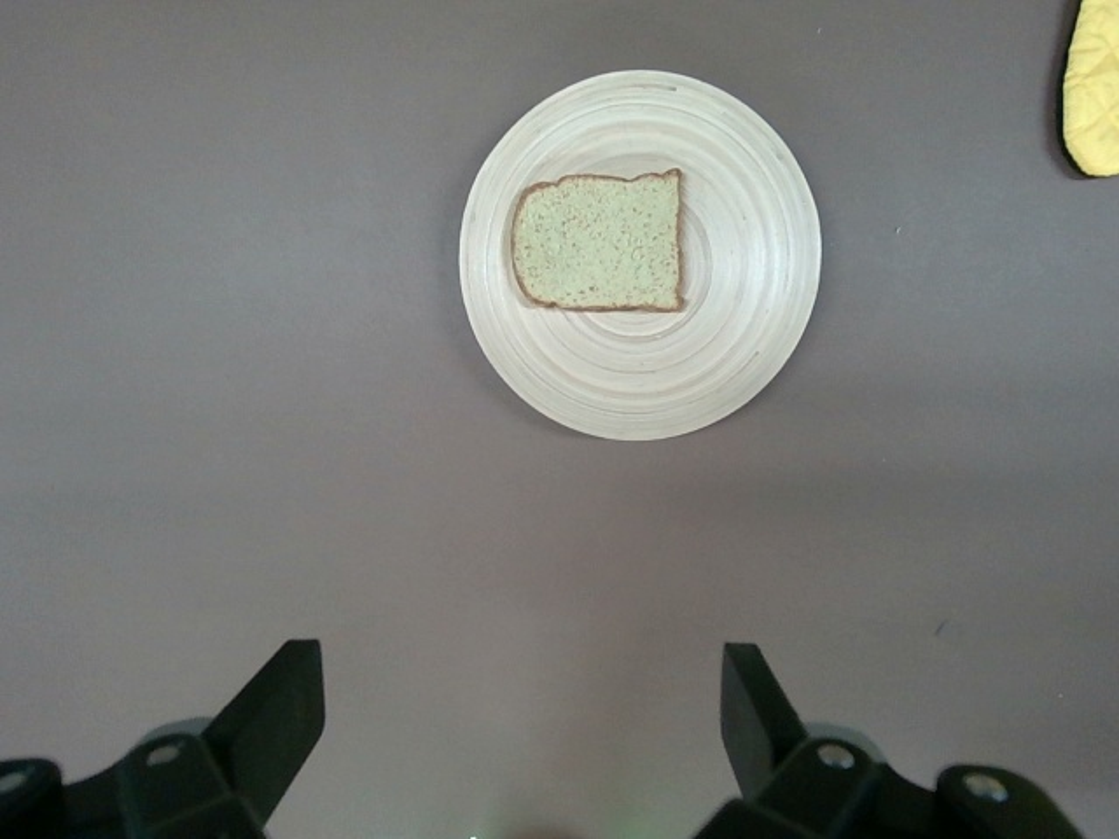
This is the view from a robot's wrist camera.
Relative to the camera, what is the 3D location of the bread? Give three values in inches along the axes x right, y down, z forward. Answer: (1.2, -6.2, 22.4)
